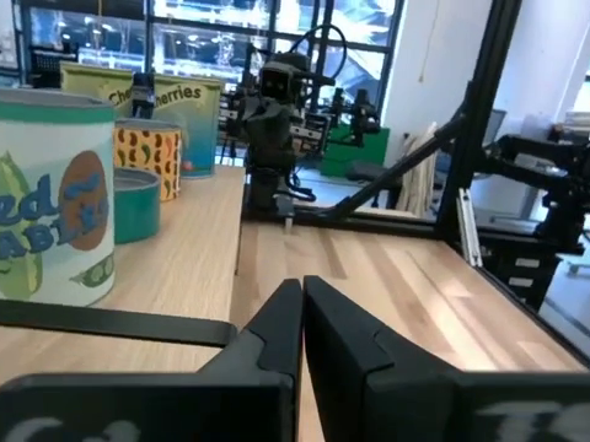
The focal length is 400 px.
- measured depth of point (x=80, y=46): 158.5 inches
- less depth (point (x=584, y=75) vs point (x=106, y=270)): Point (x=106, y=270)
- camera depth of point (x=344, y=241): 28.3 inches
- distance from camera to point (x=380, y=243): 28.8 inches
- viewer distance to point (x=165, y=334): 5.9 inches
